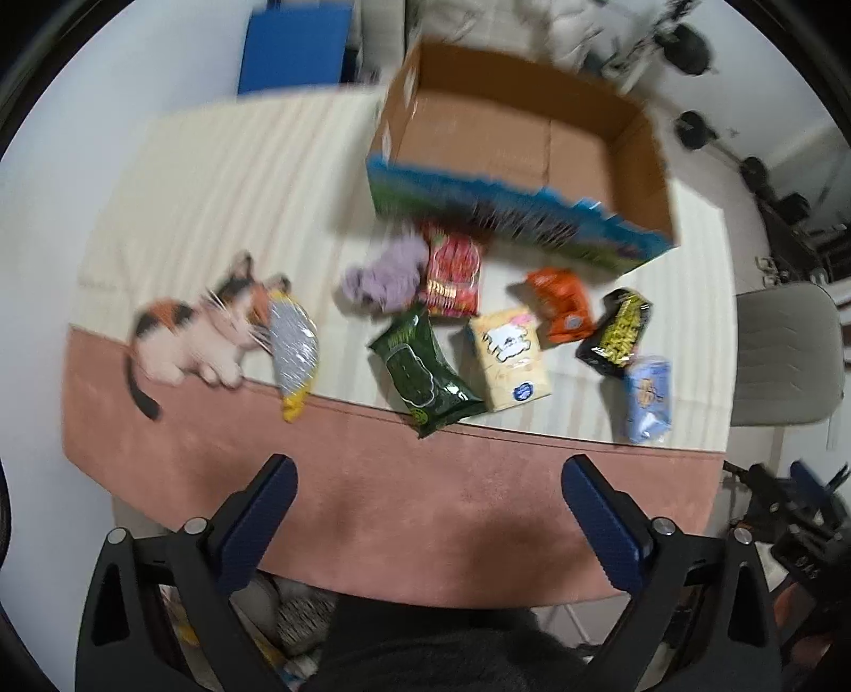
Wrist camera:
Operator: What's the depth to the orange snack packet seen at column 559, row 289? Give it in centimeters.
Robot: Looks like 32.8 cm.
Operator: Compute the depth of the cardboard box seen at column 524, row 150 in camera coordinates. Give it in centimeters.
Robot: 37.3 cm.
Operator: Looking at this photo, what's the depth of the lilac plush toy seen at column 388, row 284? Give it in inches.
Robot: It's 12.8 in away.
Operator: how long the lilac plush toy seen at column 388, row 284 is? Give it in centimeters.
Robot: Looks like 9.4 cm.
